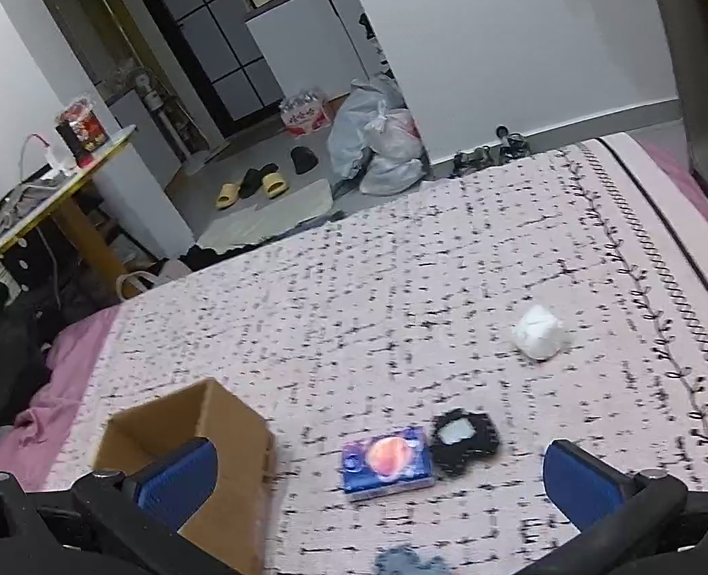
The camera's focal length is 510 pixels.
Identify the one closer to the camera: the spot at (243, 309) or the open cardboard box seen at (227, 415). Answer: The open cardboard box seen at (227, 415).
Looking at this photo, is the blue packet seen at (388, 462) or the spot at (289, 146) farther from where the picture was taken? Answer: The spot at (289, 146) is more distant.
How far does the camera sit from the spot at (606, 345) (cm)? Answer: Estimated at 39.9 cm.
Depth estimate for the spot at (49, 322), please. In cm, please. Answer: That's 102.3 cm.
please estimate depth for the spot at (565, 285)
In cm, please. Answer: Roughly 47.4 cm.
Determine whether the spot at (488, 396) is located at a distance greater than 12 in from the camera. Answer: yes
